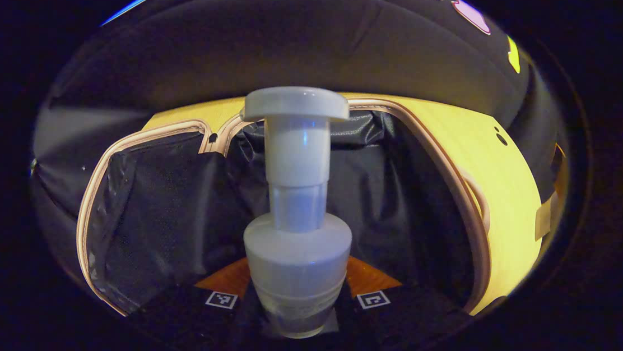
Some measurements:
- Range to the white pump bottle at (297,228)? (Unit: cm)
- 7.7 cm
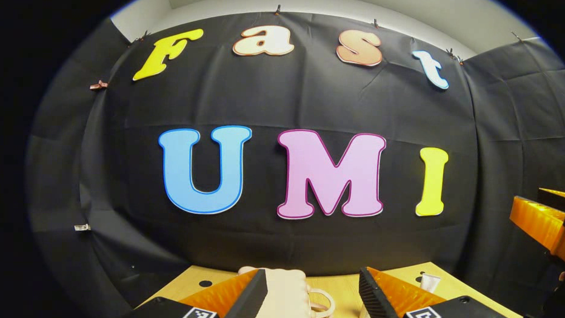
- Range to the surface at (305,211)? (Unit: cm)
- 59.7 cm
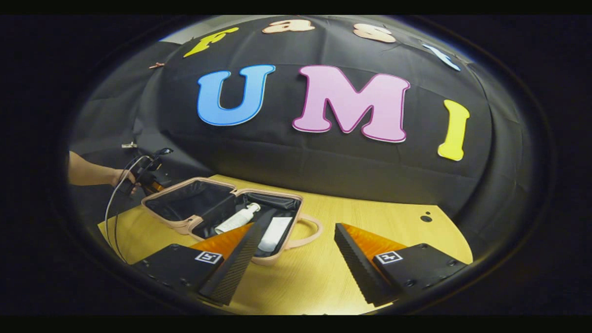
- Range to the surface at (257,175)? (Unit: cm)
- 61.3 cm
